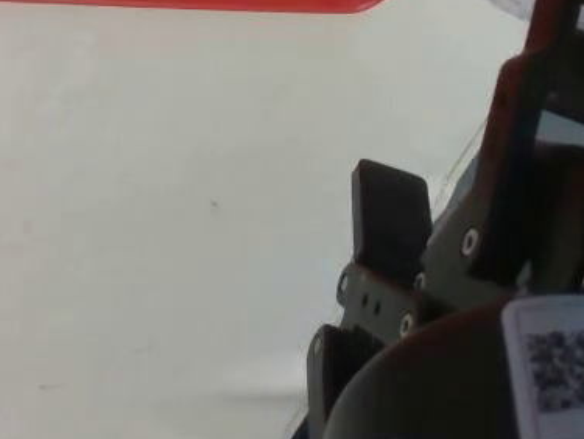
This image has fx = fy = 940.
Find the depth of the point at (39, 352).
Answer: Approx. 59.6 cm
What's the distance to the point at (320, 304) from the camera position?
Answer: Approx. 80.5 cm
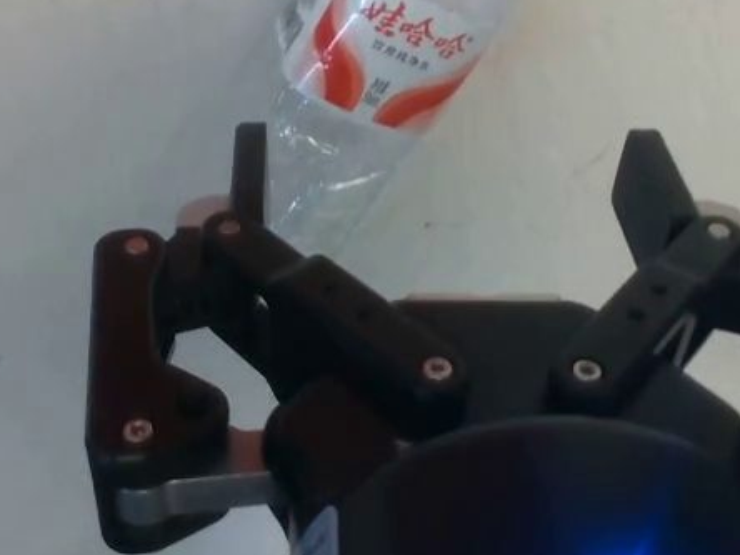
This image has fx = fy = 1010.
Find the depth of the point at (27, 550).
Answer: Approx. 60.9 cm
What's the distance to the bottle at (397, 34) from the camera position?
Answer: Approx. 31.8 cm
